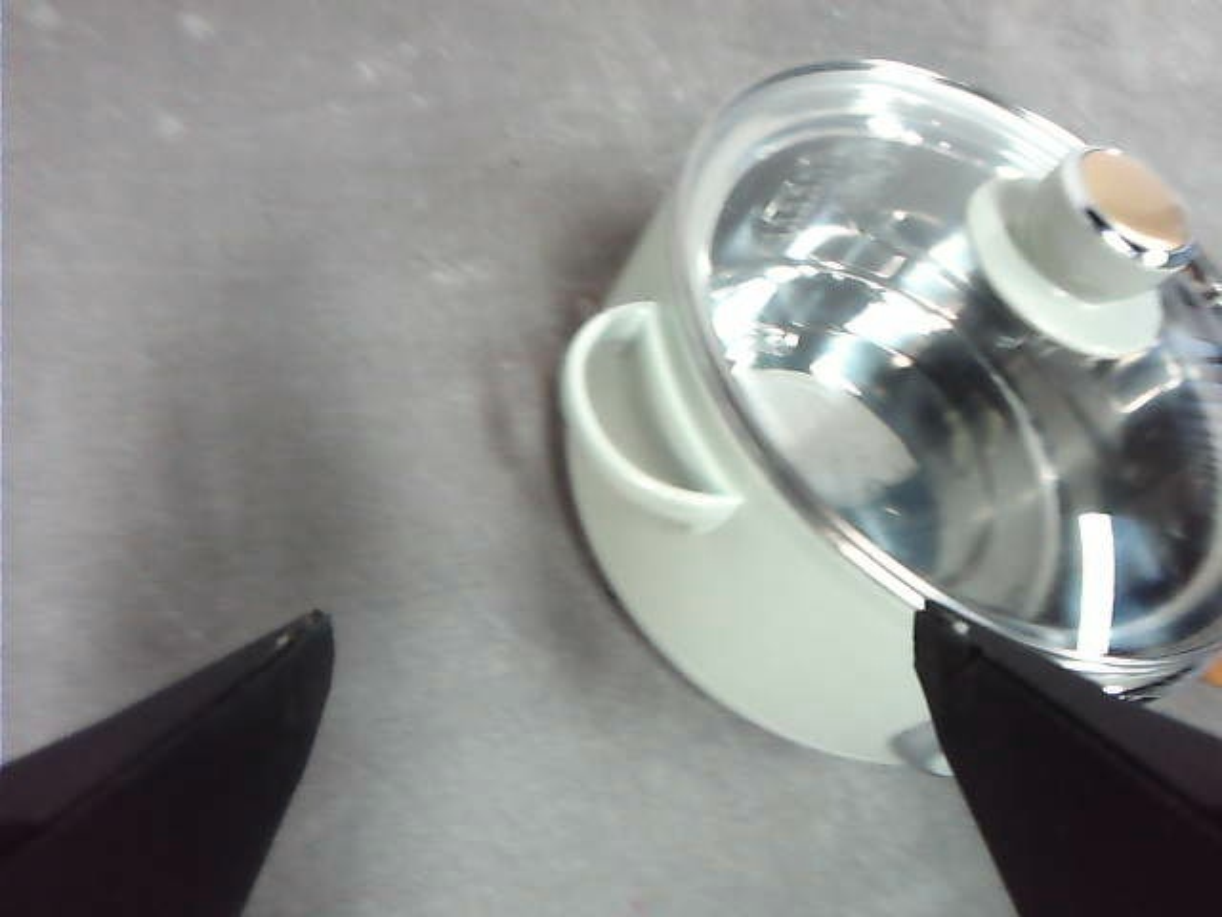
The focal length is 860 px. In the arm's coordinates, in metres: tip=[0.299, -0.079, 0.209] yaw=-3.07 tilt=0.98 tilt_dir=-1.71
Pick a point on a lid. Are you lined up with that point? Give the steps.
Lid: pixel (955, 363)
Going straight down, the gripper lands at: (456, 858)
Error right in the image ≈ 0.205 m
Error up in the image ≈ 0.214 m
Image right, in the arm's axes = (cos(yaw), sin(yaw)) = (cos(-3.07), sin(-3.07)) = (-0.997, -0.072)
Image up, in the arm's axes = (-sin(yaw), cos(yaw)) = (0.072, -0.997)
Move = error right × image right + error up × image up = 0.205 × (-0.997, -0.072) + 0.214 × (0.072, -0.997) = (-0.189, -0.228) m
Target = tip + move = (0.299, -0.079) + (-0.189, -0.228) = (0.110, -0.307) m
Length of the move = √((-0.189)² + (-0.228)²) = 0.296 m
Lined up (within 0.02 m)? 0.296 ≥ 0.02, so no
